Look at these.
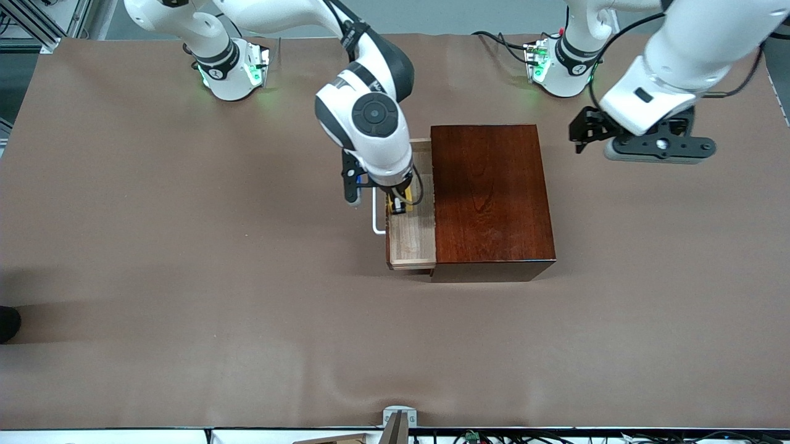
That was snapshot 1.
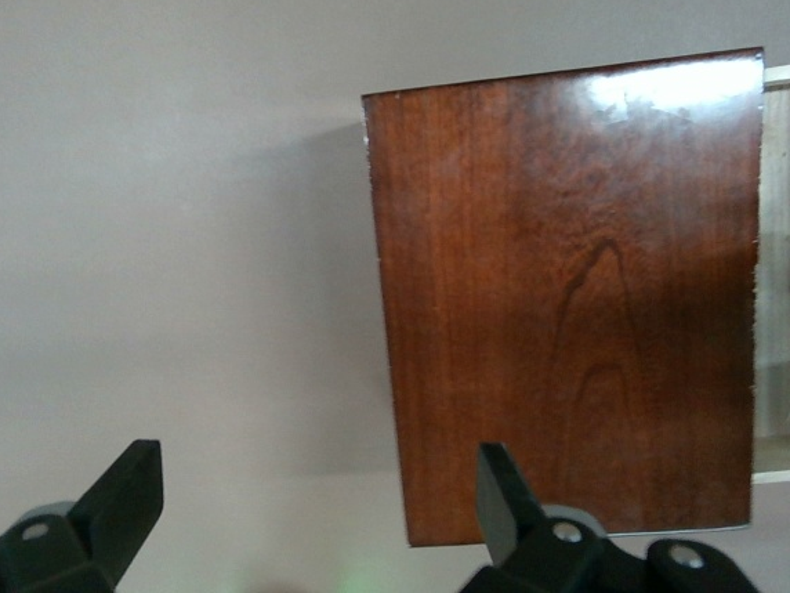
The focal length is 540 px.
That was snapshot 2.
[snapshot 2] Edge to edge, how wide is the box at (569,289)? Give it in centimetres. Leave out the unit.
25.4

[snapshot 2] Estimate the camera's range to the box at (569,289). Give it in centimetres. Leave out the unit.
37.2

